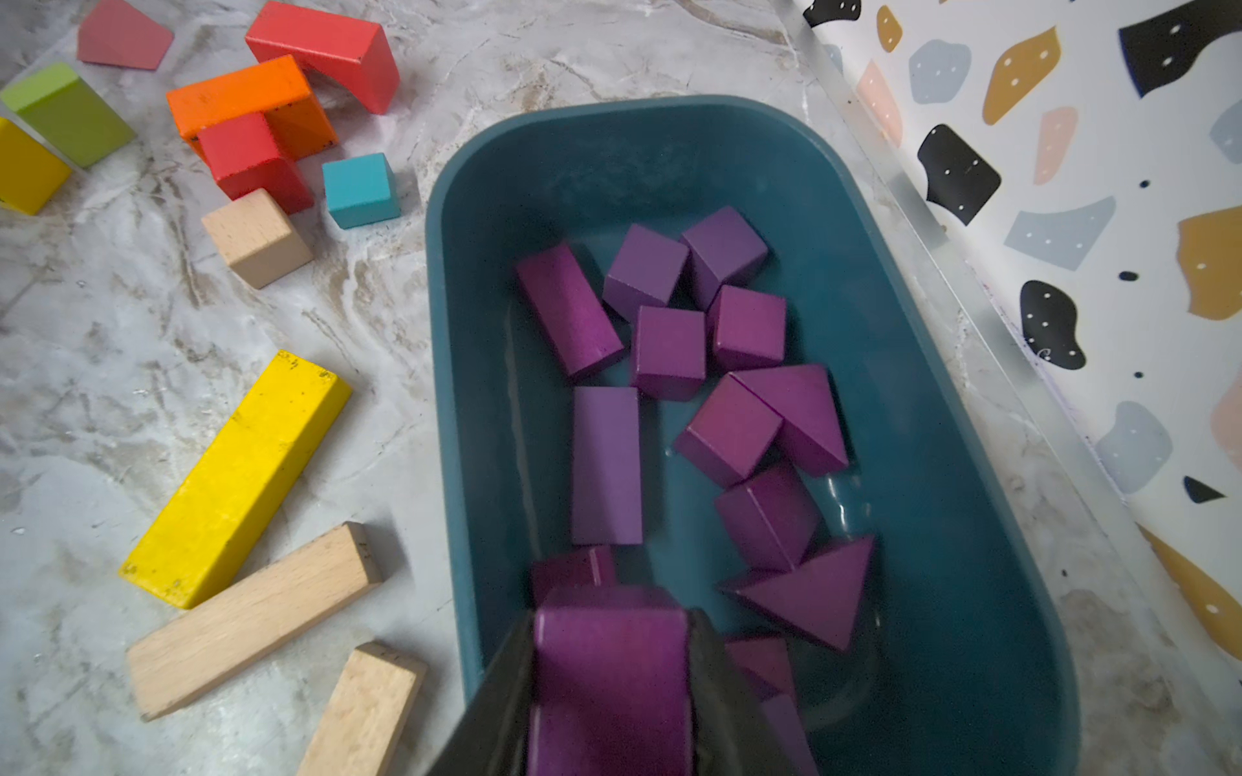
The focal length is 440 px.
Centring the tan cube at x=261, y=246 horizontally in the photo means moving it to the right.
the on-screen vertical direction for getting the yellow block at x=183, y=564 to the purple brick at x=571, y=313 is up
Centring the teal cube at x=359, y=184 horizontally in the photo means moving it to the right.
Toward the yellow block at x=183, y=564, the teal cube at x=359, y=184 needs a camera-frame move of 3 centimeters to the left, 15 centimeters down and 6 centimeters back.
